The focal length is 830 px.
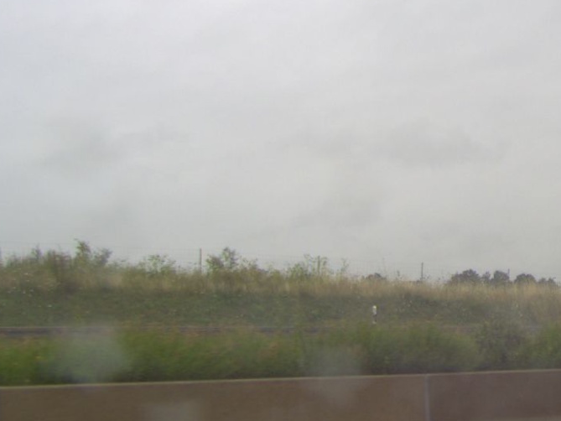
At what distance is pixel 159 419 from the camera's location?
269 inches

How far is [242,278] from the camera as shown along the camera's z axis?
104 feet

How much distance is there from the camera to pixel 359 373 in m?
7.75

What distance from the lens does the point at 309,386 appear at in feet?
23.7

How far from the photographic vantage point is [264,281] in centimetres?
3190

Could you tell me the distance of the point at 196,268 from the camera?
118 feet

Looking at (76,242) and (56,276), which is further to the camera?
(76,242)

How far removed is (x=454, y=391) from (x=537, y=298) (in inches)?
1090

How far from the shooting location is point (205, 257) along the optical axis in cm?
3393

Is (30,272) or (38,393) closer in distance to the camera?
(38,393)

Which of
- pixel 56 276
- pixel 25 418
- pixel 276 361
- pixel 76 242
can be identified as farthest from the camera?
pixel 76 242

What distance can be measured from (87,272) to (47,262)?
1.28 meters

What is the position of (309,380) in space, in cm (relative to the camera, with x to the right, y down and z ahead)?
(26, 142, 724)

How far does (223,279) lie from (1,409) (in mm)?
24262

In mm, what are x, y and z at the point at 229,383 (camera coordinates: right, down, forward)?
(-411, 1409, 7169)

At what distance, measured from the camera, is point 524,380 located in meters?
7.87

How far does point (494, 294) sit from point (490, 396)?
26.5m

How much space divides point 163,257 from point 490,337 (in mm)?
25235

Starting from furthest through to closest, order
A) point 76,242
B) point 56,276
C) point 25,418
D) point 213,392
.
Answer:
point 76,242, point 56,276, point 213,392, point 25,418

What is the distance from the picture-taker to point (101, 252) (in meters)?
32.7

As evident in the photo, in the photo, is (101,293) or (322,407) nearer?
(322,407)

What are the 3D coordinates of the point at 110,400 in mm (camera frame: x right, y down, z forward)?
(-1273, 1420, 6753)

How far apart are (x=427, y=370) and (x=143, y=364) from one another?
8.37ft
